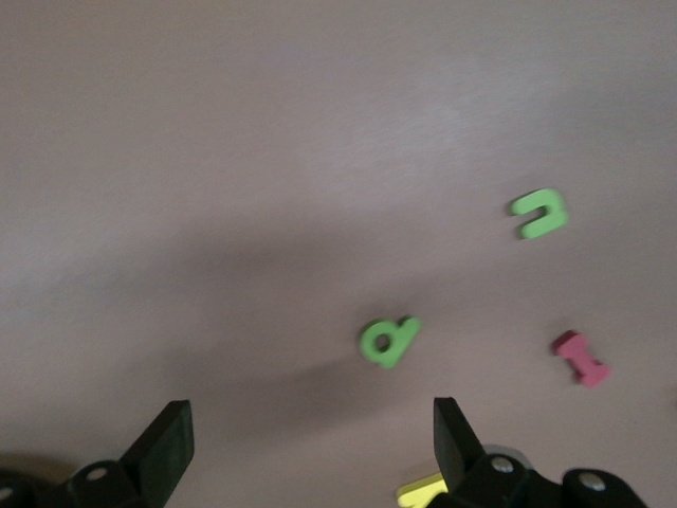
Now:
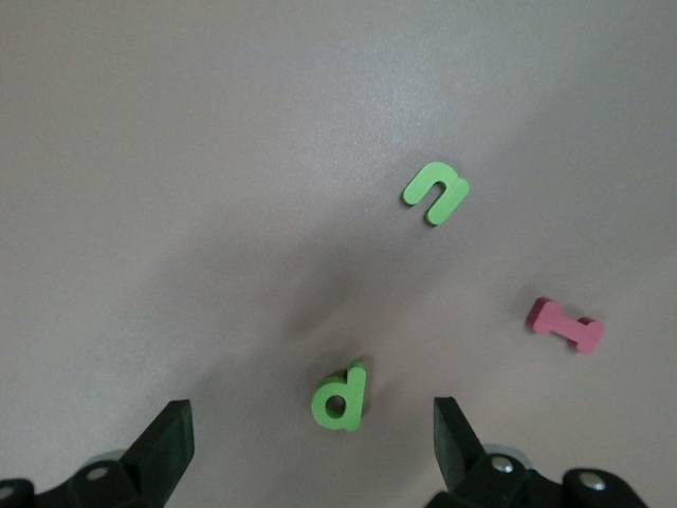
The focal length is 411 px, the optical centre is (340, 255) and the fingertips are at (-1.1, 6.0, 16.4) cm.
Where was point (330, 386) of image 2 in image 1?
[385, 324]
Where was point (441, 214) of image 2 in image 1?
[532, 232]
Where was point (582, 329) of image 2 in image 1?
[592, 367]
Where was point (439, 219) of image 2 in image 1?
[528, 236]
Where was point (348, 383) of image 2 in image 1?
[401, 329]
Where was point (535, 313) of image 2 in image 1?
[562, 340]
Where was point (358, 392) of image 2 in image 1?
[405, 338]
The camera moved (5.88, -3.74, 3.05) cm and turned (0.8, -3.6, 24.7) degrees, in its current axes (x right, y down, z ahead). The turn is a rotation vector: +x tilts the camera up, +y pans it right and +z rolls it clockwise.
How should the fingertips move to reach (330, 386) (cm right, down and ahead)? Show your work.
Match in image 1: (385, 324)
Lens distortion: small
Without the rotation = (385, 324) rotated by (-0.8, 3.6, -24.7) degrees = (437, 300)
Parallax in x = 437 − 330 = 107 px
Pixels from centre = 437 − 340 = 97 px
Depth = (focal length × move right − pixels from centre × move ahead) / parallax = (411 × 5.88 − 97 × 3.05) / 107 = (2416.68 − 295.85) / 107 = 2120.83 / 107 = 19.8 cm
Right of the camera = (x − centre x) × depth / focal length = (330 − 340) × 19.8 / 411 = -0.5 cm
Down from the camera = (y − centre y) × depth / focal length = (386 − 255) × 19.8 / 411 = 6.3 cm
From the fingertips = (right, down, depth) − fingertips = (-0.5, 6.3, 19.8) − (-1.1, 6.0, 16.4) = (0.6, 0.3, 3.4) cm
Is that point where the fingertips would close? no
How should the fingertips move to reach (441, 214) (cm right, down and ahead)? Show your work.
Match in image 1: (532, 232)
Lens distortion: small
Without the rotation = (532, 232) rotated by (-0.8, 3.6, -24.7) degrees = (536, 151)
Parallax in x = 536 − 441 = 95 px
Pixels from centre = 536 − 340 = 196 px
Depth = (focal length × move right − pixels from centre × move ahead) / parallax = (411 × 5.88 − 196 × 3.05) / 95 = (2416.68 − 597.8) / 95 = 1818.88 / 95 = 19.1 cm
Right of the camera = (x − centre x) × depth / focal length = (441 − 340) × 19.1 / 411 = 4.7 cm
Down from the camera = (y − centre y) × depth / focal length = (214 − 255) × 19.1 / 411 = -1.9 cm
From the fingertips = (right, down, depth) − fingertips = (4.7, -1.9, 19.1) − (-1.1, 6.0, 16.4) = (5.8, -7.9, 2.7) cm
Is that point where the fingertips would close? no
